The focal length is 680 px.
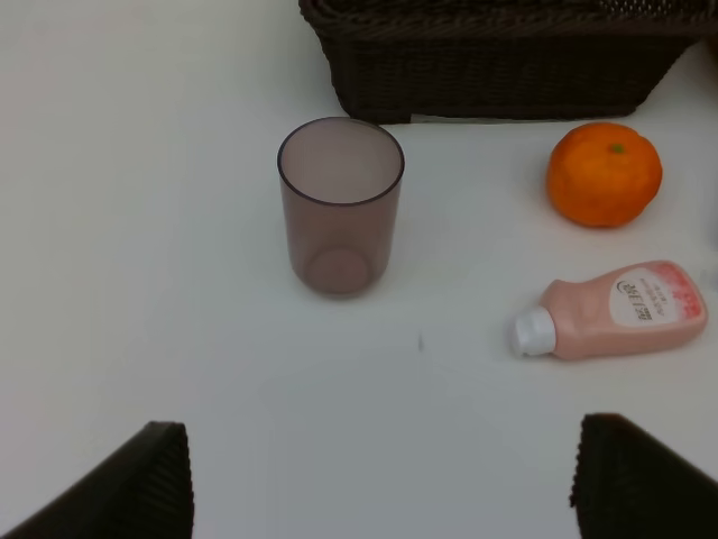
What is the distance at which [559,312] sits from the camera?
1.328 ft

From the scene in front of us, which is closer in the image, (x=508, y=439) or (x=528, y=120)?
(x=508, y=439)

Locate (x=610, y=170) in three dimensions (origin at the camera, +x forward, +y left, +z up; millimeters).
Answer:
(453, -168, 64)

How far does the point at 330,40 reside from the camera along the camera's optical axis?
461 mm

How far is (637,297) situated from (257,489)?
0.806 feet

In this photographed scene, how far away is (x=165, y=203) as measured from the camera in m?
0.49

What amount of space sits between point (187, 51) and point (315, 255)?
0.936ft

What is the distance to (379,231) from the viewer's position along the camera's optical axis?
393 mm

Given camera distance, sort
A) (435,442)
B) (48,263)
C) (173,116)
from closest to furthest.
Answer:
(435,442)
(48,263)
(173,116)

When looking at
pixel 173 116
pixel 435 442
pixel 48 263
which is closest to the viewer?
pixel 435 442

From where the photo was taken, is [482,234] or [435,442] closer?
[435,442]

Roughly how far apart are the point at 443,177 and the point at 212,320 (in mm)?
201

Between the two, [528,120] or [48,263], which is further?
[528,120]

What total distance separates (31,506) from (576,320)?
1.038 ft

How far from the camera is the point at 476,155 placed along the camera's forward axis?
0.52 metres

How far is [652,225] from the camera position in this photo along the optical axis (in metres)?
0.49

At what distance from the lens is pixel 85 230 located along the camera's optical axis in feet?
1.55

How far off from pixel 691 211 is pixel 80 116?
0.47 meters

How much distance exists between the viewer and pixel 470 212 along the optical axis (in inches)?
19.26

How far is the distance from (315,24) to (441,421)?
0.868 feet

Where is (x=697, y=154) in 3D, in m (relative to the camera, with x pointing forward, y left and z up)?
(0.528, -0.261, 0.086)

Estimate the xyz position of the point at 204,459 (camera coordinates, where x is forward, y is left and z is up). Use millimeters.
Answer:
(379, 84, -106)

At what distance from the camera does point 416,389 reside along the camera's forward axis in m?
0.41
